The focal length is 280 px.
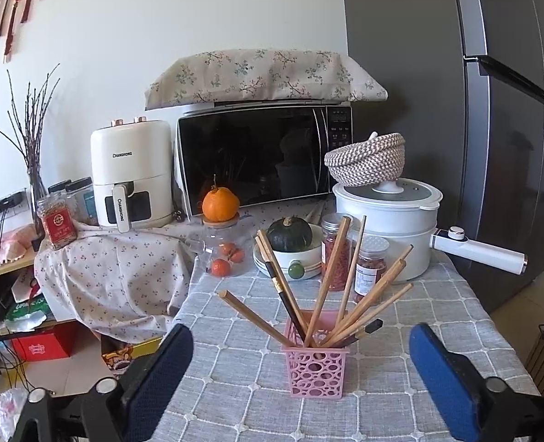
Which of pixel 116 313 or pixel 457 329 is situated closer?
pixel 457 329

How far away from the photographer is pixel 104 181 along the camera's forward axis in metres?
0.654

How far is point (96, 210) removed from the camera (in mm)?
700

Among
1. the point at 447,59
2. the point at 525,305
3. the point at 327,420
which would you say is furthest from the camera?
the point at 525,305

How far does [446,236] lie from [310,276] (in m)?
0.298

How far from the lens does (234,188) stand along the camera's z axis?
2.295 feet

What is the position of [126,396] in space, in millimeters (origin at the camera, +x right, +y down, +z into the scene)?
(-43, 47, 60)

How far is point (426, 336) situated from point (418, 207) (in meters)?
0.430

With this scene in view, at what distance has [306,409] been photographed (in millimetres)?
301

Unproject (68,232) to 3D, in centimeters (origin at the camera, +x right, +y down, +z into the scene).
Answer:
(-59.9, 1.5, 67.0)

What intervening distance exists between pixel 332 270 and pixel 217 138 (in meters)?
0.483

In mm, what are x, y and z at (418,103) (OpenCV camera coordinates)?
(404, -349, 678)

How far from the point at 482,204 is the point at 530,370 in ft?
1.540

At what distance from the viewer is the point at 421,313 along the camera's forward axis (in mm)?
441

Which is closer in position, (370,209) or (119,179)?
(370,209)

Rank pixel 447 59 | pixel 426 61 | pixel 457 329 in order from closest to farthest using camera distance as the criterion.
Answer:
pixel 457 329, pixel 447 59, pixel 426 61

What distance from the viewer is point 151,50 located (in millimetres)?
797

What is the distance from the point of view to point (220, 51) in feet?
1.881

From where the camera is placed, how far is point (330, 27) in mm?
911

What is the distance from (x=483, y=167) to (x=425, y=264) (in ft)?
0.904

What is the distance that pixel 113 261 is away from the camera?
0.656m

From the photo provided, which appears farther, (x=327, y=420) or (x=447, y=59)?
(x=447, y=59)

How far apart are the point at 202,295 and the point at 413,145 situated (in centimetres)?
70.0
